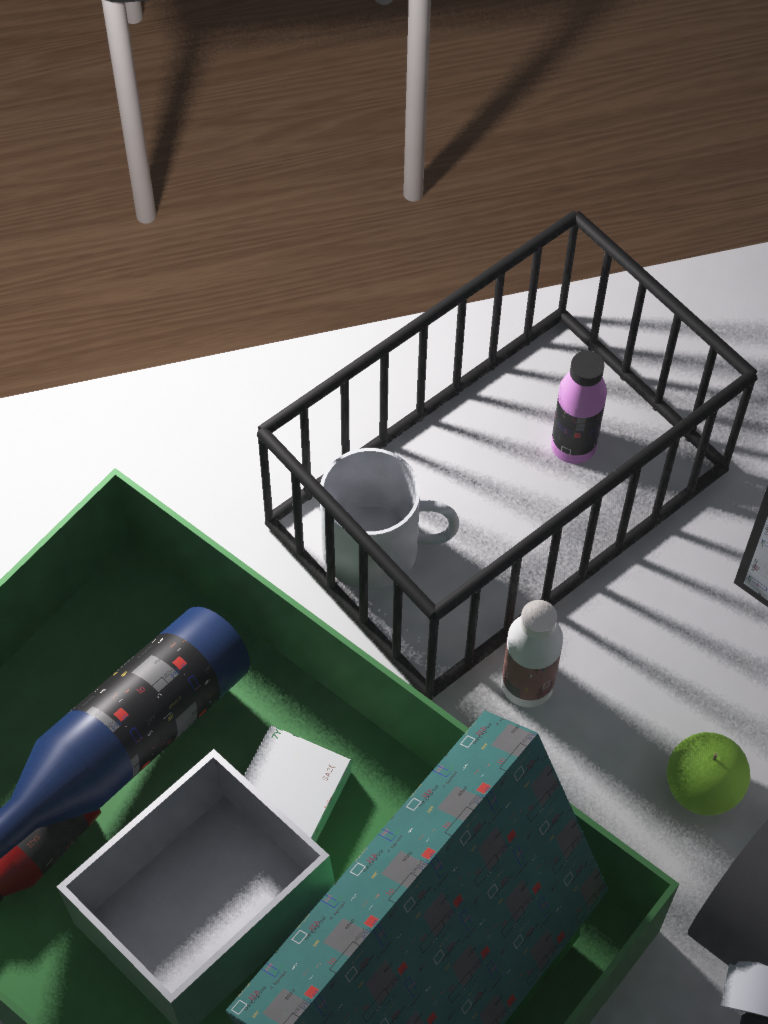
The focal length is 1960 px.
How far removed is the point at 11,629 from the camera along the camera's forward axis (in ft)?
5.653

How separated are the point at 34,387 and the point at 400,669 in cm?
105.2

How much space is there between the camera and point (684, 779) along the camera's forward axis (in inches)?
64.89

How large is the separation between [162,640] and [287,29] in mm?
1533

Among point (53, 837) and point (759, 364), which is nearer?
point (53, 837)

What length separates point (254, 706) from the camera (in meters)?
1.733

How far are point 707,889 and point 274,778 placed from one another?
0.378 m

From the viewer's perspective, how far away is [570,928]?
1.544 m

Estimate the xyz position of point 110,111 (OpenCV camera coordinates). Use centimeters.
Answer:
(-40.0, -58.5, 286.8)

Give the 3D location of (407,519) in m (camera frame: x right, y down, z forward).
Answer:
(0.021, 0.007, 1.713)

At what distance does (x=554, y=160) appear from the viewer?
2.829 meters

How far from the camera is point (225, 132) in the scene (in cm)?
285.0

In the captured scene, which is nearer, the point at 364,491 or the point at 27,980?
the point at 27,980

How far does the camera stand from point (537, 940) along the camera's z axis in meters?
1.516

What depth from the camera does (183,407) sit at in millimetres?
1892

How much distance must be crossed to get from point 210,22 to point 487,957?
1.860 m

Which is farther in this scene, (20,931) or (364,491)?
(364,491)
